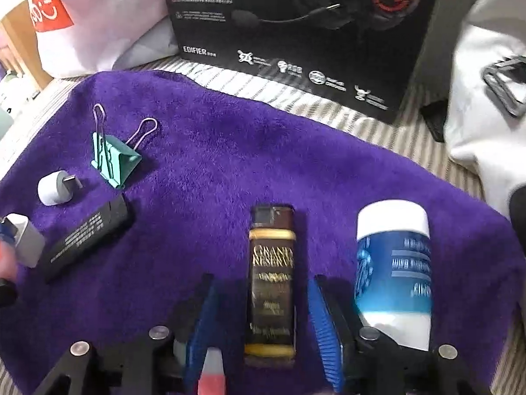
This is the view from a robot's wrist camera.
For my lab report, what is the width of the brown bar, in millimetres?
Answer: 21 mm
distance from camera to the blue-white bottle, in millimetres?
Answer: 96 mm
